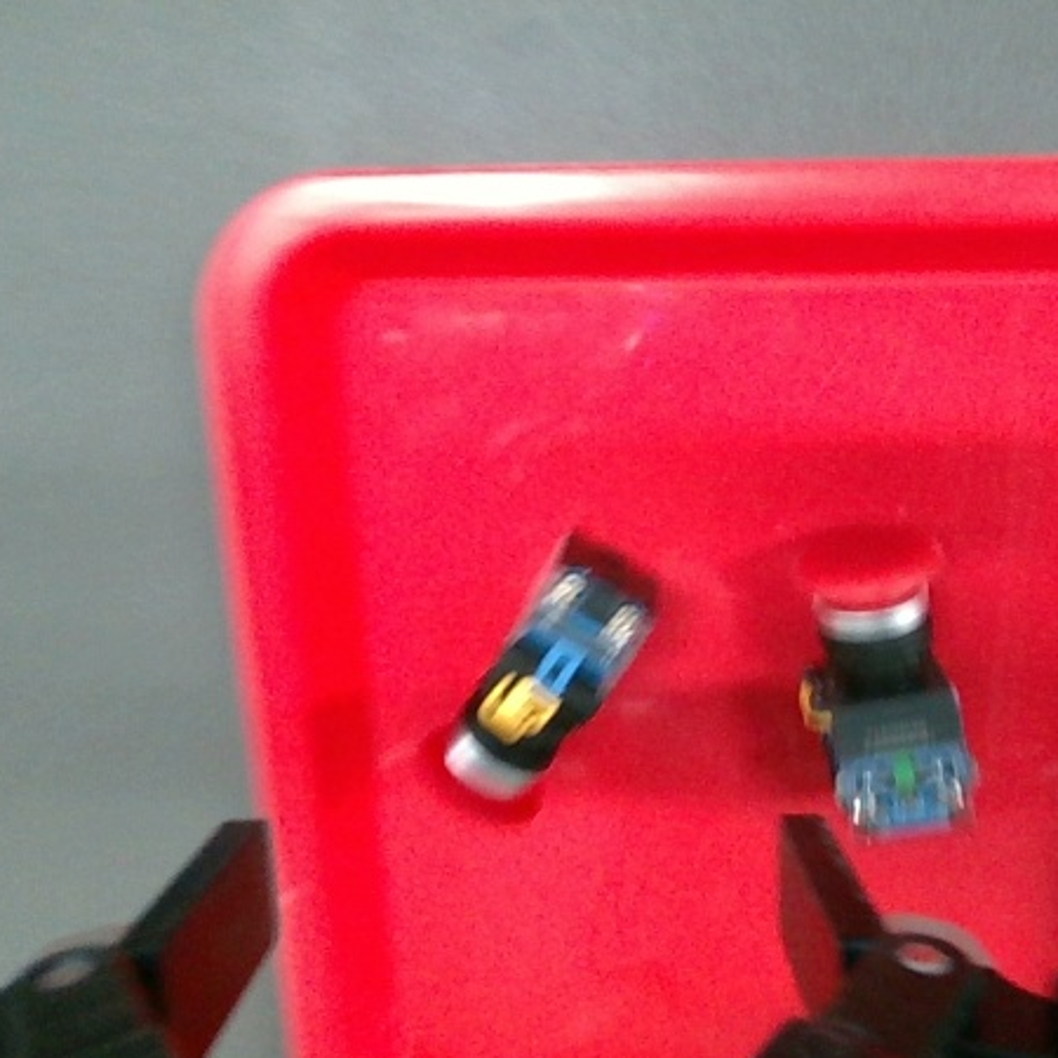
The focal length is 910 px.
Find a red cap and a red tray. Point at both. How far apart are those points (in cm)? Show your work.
Red cap: at (868, 567), depth ~ 25.4 cm
Red tray: at (1052, 363), depth ~ 23.5 cm
Offset across the image ~ 6.8 cm
Depth offset = 25.4 - 23.5 = 1.9 cm
Total distance = sqrt(offset across the image**2 + depth offset**2) = sqrt(6.8**2 + 1.9**2) = 7.1 cm
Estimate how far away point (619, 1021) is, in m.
0.30
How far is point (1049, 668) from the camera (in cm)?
25.7
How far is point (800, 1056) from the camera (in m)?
0.09
